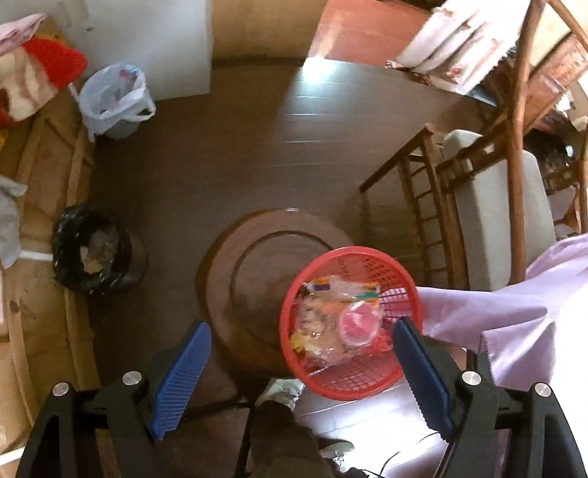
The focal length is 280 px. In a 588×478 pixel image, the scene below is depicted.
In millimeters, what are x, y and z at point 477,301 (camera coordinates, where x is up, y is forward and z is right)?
(-77, 281, 229)

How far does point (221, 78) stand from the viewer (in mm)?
1068

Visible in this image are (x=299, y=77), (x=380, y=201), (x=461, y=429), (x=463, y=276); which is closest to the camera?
(x=461, y=429)

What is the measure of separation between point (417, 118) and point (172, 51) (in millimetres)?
1194

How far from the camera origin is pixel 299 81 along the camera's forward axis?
3.799 feet

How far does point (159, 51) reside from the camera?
2.338ft

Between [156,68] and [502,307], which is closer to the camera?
[502,307]

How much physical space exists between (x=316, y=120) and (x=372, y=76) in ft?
1.780

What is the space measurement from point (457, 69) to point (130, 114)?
178.5 cm

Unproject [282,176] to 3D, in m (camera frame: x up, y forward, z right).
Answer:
(0.233, 1.007, -0.045)

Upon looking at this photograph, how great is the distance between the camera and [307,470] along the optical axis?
0.346 meters

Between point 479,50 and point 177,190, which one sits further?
point 479,50

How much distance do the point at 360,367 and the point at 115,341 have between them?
821 millimetres

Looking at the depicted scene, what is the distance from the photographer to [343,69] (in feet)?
4.102

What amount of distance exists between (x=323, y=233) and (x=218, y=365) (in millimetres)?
593

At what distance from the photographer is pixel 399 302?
397 millimetres

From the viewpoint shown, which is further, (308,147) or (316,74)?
(316,74)

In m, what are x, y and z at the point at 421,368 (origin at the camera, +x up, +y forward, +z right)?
(-0.043, 0.078, 0.043)

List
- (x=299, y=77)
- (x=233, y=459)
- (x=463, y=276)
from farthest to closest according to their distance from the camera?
1. (x=299, y=77)
2. (x=233, y=459)
3. (x=463, y=276)

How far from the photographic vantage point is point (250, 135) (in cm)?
102.4

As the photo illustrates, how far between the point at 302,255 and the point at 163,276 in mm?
558

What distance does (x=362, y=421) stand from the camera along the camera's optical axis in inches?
33.16

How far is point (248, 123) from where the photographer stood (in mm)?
1035
